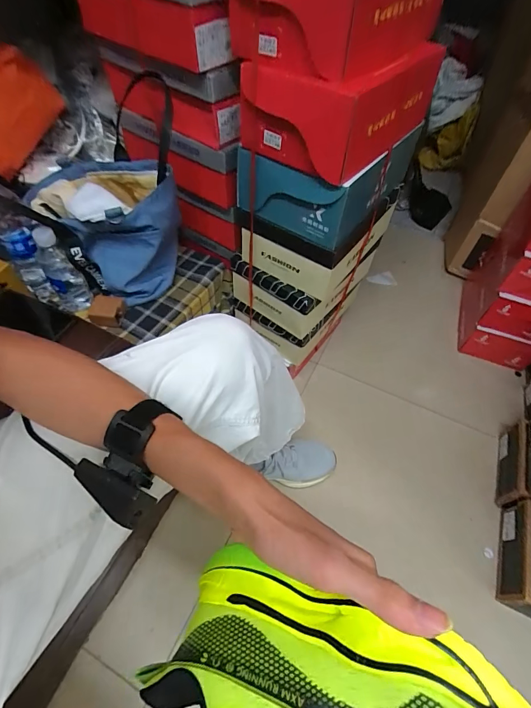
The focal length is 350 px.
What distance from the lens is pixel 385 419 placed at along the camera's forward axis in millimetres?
977

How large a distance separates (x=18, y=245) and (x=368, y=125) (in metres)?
0.634

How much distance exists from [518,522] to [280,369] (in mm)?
673

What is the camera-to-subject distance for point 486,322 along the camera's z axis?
0.955 meters

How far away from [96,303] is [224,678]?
2.113 ft

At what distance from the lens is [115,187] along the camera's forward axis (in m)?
0.708

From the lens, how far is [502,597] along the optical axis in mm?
703

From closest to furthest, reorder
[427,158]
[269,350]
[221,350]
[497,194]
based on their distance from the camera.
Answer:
[221,350]
[269,350]
[497,194]
[427,158]

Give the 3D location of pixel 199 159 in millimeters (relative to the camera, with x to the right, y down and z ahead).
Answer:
(-127, -372, 668)

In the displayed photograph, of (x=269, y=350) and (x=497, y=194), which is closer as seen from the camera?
(x=269, y=350)

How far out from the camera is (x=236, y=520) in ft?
0.814

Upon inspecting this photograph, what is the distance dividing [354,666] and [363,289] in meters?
1.176

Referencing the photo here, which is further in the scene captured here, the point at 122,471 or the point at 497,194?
the point at 497,194

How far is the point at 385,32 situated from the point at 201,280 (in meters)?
0.502

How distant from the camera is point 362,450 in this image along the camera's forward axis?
3.198 ft

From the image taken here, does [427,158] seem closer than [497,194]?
No

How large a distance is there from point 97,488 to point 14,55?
0.816 meters

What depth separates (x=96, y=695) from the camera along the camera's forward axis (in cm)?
60.5

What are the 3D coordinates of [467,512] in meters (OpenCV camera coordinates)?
(0.491, 0.385, 0.848)

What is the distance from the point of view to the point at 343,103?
19.55 inches

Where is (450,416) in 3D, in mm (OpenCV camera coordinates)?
(491, 166, 931)

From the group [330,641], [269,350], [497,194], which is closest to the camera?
[330,641]

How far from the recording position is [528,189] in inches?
38.41
